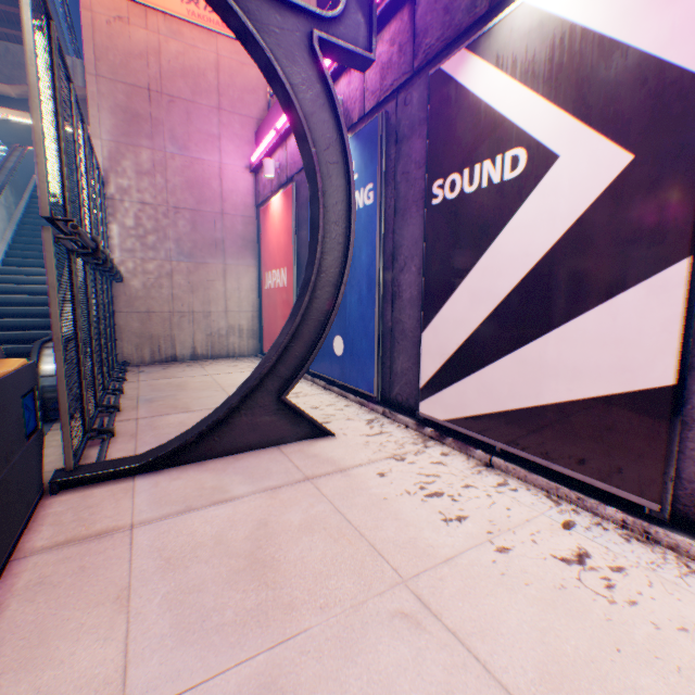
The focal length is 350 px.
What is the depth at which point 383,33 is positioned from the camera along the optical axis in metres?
5.14

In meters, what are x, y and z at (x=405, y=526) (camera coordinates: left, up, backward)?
(-0.46, -1.43, -2.78)

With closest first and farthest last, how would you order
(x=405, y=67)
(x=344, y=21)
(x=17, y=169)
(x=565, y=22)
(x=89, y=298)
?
(x=565, y=22)
(x=344, y=21)
(x=405, y=67)
(x=89, y=298)
(x=17, y=169)

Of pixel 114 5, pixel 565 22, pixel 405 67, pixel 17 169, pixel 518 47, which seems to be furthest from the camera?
pixel 17 169

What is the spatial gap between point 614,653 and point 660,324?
2.07m

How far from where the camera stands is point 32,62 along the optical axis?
9.71 feet

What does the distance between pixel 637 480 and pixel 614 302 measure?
1381mm

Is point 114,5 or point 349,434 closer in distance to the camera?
point 349,434

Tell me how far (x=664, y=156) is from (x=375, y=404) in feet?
14.3

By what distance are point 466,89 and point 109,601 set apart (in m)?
5.41

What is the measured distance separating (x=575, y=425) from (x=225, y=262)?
10381 millimetres

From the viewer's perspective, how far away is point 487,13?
145 inches

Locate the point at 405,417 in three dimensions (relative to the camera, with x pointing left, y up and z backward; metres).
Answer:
(-0.85, -1.02, -5.07)

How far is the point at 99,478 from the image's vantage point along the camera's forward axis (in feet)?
11.3

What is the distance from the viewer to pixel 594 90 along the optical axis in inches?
109

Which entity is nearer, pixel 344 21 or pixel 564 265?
pixel 564 265

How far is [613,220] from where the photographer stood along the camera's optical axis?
8.88 ft

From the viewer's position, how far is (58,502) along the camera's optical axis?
308cm

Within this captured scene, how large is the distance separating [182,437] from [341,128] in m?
4.08

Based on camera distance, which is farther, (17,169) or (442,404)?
(17,169)

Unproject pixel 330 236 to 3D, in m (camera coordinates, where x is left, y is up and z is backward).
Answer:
(0.21, 1.41, -4.40)

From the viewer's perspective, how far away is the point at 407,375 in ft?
16.9

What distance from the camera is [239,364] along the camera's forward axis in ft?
33.5
